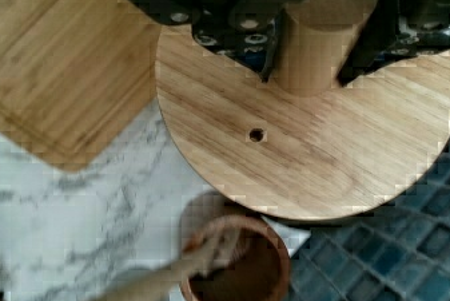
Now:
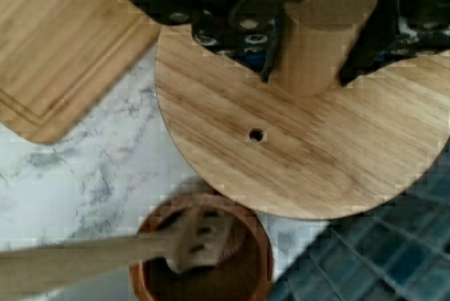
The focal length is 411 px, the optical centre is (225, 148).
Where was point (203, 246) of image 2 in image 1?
[219, 253]
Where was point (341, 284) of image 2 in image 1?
[333, 276]
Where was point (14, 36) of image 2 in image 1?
[42, 77]
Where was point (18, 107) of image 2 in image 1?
[48, 142]
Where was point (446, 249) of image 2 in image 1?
[418, 249]
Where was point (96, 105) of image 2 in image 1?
[118, 136]
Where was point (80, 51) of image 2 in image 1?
[104, 89]
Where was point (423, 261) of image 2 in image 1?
[401, 258]
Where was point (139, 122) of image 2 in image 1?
[156, 149]
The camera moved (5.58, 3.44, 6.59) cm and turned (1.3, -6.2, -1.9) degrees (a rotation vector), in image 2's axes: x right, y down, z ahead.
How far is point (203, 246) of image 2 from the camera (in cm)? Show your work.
In image 1: (219, 253)
Lens distortion: small
With the camera's turn undone = (219, 253) rotated by (-1.3, 6.2, 1.9) degrees = (260, 264)
Disparity in x = 260 - 203 = 57 px
Pixels from centre = 260 - 225 = 35 px
Depth = (focal length * move right - pixels from centre * move ahead) / disparity = (411 * 5.58 - 35 * 6.59) / 57 = (2293.38 - 230.65) / 57 = 2062.73 / 57 = 36.2 cm
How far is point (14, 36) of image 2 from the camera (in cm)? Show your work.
In image 1: (42, 77)
Lens distortion: small
With the camera's turn undone = (42, 77) rotated by (-1.3, 6.2, 1.9) degrees = (96, 84)
Disparity in x = 96 - 14 = 82 px
Pixels from centre = 96 - 225 = -129 px
Depth = (focal length * move right - pixels from centre * move ahead) / disparity = (411 * 5.58 - (-129) * 6.59) / 82 = (2293.38 - (-850.11)) / 82 = 3143.49 / 82 = 38.3 cm
